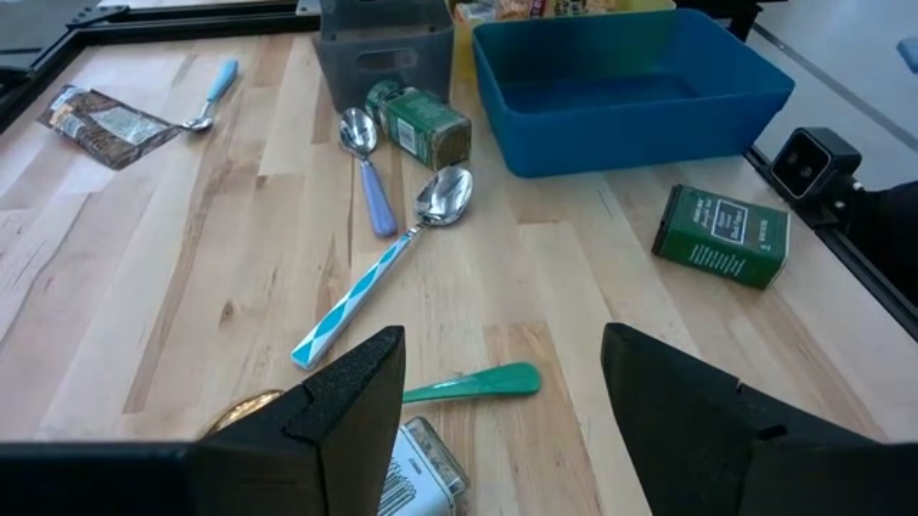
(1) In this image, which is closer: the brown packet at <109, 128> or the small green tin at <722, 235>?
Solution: small green tin
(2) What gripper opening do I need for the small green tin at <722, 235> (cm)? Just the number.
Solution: 5.4
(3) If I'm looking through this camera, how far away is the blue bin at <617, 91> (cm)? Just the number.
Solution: 51.5
